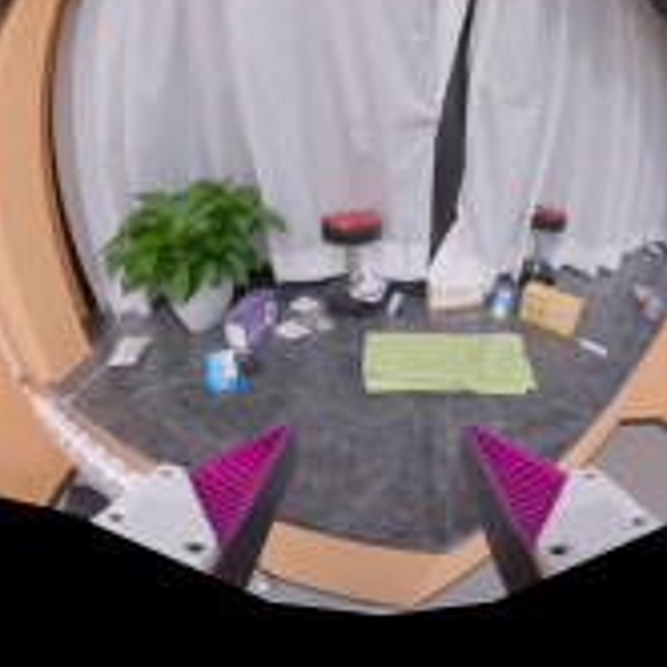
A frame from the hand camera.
1. Guess how far the surface at <616, 435> is from the lens. Measure in inches.
56.6
2. I'd like to know the distance between the surface at <178, 540> and the surface at <616, 435>. Measure in inches.
85.9
3. how far away is the surface at <186, 82> from the camera in this shot
Measure in inches.
27.7
4. The surface at <588, 118> is how far from the camera (inches)?
29.7
5. Checking: how far is the surface at <235, 14> from my camera right now (inches)?
19.3
6. Which one is farther, camera-wise: the surface at <178, 540> or the surface at <544, 86>?
surface at <544, 86>
7. Estimate the distance from the camera to the surface at <564, 303>. Measure in inches.
31.1
